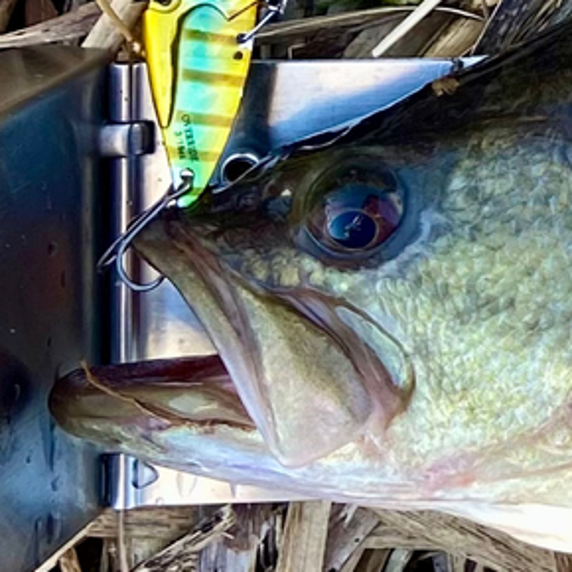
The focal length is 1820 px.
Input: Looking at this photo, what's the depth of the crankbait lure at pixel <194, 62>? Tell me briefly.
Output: It's 0.36 metres away.
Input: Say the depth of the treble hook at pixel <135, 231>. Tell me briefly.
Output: The depth is 0.34 metres.
